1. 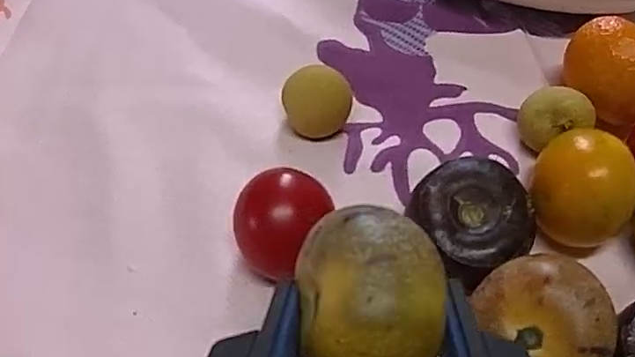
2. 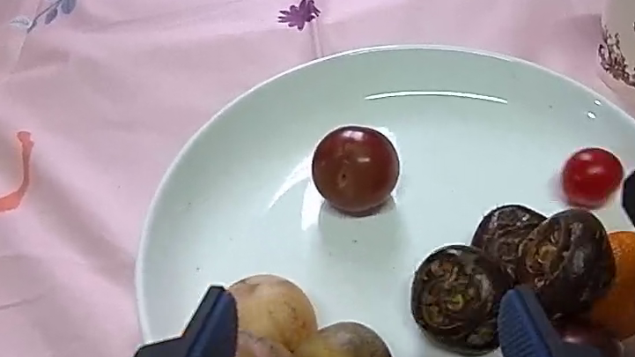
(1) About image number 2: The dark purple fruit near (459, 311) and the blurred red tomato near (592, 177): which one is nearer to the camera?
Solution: Between the dark purple fruit near (459, 311) and the blurred red tomato near (592, 177), the lens is nearest to the dark purple fruit.
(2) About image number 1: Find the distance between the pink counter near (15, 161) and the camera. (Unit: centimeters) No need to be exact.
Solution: The pink counter near (15, 161) appears at a camera distance of 18 cm.
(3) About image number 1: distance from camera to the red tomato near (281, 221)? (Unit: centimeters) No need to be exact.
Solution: The red tomato near (281, 221) appears at a camera distance of 15 cm.
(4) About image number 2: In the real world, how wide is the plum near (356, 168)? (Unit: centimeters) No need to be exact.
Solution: For the plum near (356, 168), the width is 4 cm.
